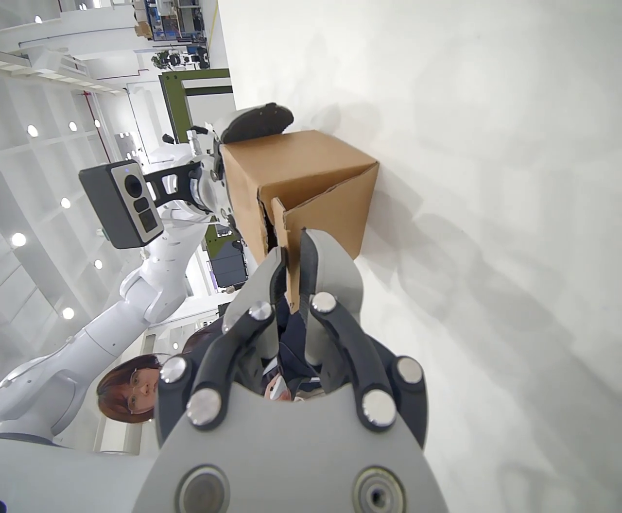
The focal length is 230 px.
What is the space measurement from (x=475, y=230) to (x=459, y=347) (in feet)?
0.219

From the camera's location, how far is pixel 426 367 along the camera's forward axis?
15.1 centimetres

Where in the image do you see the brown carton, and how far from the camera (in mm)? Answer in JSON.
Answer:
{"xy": [312, 165], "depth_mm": 137}

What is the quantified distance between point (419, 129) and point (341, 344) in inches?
4.13

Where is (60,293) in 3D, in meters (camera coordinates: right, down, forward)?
(-4.528, 0.883, 4.117)

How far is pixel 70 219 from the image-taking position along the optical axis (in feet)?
15.153

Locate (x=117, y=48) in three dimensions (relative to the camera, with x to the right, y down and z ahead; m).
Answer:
(-3.635, -3.952, 4.233)

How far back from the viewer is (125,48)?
4.268 metres

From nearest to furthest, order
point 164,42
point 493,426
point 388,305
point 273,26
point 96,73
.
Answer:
point 493,426, point 388,305, point 273,26, point 164,42, point 96,73

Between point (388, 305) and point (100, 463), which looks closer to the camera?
point (388, 305)

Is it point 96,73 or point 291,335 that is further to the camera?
point 96,73

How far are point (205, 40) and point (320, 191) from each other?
570.0cm

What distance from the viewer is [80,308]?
14.570 ft

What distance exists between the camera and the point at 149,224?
0.194m

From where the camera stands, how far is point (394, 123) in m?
0.122

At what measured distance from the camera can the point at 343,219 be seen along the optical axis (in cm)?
14.9

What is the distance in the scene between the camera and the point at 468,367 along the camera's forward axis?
117 mm

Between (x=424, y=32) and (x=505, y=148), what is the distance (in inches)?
2.41

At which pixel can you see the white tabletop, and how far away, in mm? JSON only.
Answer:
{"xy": [486, 145], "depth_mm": 82}
